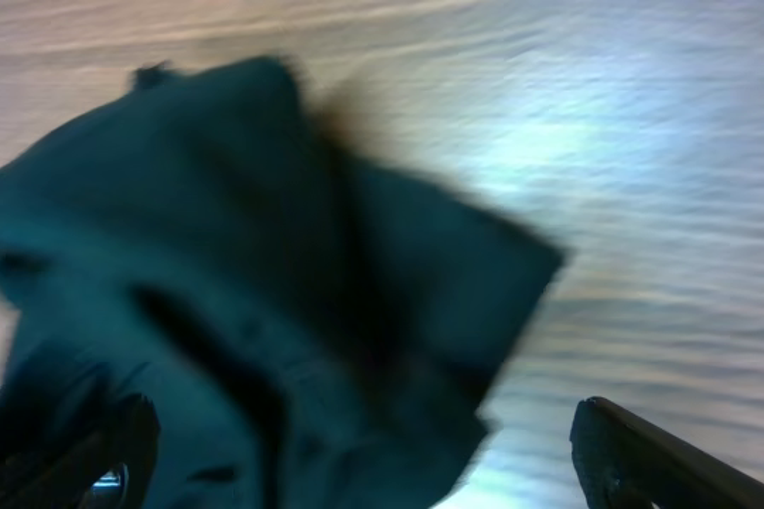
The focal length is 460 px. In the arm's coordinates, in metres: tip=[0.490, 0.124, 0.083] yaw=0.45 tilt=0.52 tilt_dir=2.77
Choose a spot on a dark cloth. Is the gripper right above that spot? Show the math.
Dark cloth: pixel (244, 277)
Going straight down, the gripper lands at: (443, 337)
Offset right in the picture ≈ -0.039 m
Offset up in the picture ≈ 0.027 m
Picture right, in the arm's axes = (cos(yaw), sin(yaw)) = (cos(0.45), sin(0.45)) = (0.900, 0.435)
Picture up, in the arm's axes = (-sin(yaw), cos(yaw)) = (-0.435, 0.900)
Move = offset right × picture right + offset up × picture up = -0.039 × (0.900, 0.435) + 0.027 × (-0.435, 0.900) = (-0.047, 0.007) m
New position = tip + move = (0.490, 0.124) + (-0.047, 0.007) = (0.443, 0.131) m
Length of the move = √((-0.047)² + 0.007²) = 0.048 m
Lined up (within 0.02 m)? 0.048 ≥ 0.02, so no
